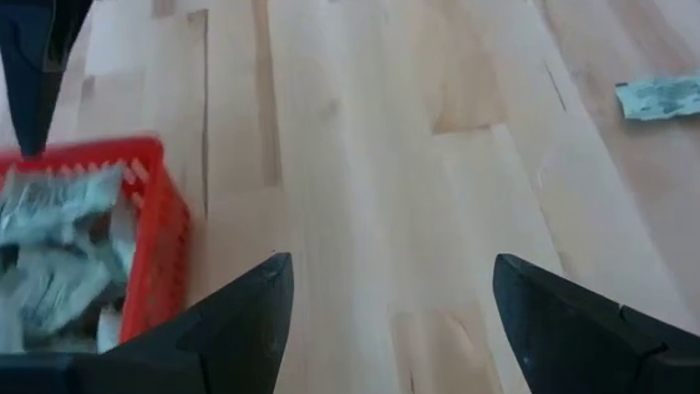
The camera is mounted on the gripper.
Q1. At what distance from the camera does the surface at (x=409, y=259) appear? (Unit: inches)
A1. It's roughly 7.9 in from the lens.

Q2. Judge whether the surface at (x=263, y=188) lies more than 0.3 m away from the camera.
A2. Nope.

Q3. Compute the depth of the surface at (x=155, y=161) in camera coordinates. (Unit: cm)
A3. About 17.5 cm from the camera.

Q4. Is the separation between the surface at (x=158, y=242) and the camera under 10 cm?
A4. Nope.

